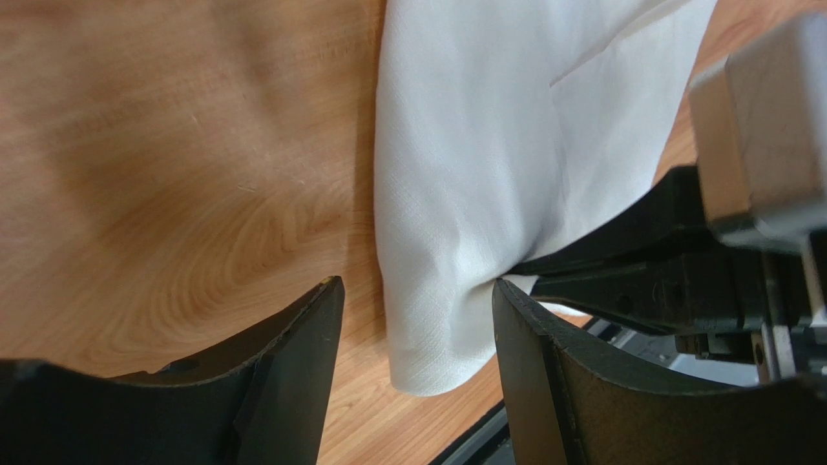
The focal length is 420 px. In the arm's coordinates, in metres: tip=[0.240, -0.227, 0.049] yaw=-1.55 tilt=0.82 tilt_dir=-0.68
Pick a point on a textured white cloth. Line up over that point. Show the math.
Textured white cloth: at (530, 92)
Where the gripper would land: (362, 257)
Error right in the picture ≈ 0.089 m
Error up in the picture ≈ 0.071 m
Picture right, in the arm's axes = (cos(yaw), sin(yaw)) = (cos(-1.55), sin(-1.55)) = (0.021, -1.000)
Picture up, in the arm's axes = (-sin(yaw), cos(yaw)) = (1.000, 0.021)
Move = error right × picture right + error up × picture up = 0.089 × (0.021, -1.000) + 0.071 × (1.000, 0.021) = (0.073, -0.088) m
Target = tip + move = (0.240, -0.227) + (0.073, -0.088) = (0.313, -0.315) m
Length of the move = √(0.073² + (-0.088)²) = 0.114 m
Lined up already (within 0.02 m)? 0.114 ≥ 0.02, so no
